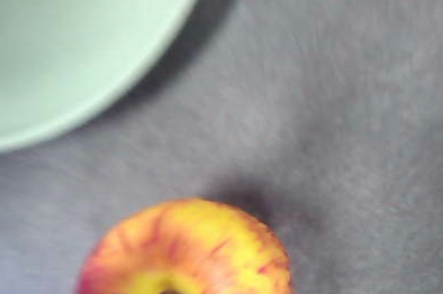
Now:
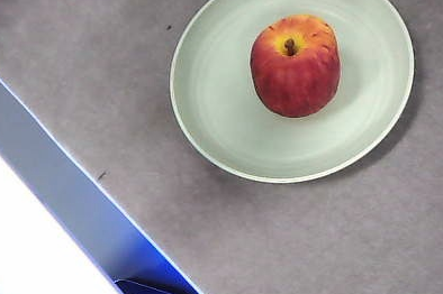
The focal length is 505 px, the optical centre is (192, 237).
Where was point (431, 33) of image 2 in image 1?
out of view
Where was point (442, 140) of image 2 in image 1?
out of view
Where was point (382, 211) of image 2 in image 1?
[221, 159]
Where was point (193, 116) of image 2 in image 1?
out of view
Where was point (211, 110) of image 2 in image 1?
out of view
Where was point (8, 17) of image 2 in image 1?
out of view
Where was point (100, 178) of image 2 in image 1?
out of view
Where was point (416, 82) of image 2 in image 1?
out of view
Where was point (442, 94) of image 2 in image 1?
out of view
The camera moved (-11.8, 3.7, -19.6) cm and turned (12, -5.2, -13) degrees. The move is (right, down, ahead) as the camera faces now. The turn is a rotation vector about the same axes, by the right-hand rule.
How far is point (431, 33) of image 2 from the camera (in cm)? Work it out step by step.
In image 1: out of view, so can't triangulate
Depth ≈ 42.8 cm
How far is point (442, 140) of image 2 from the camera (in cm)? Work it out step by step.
In image 1: out of view, so can't triangulate
Depth ≈ 40.5 cm
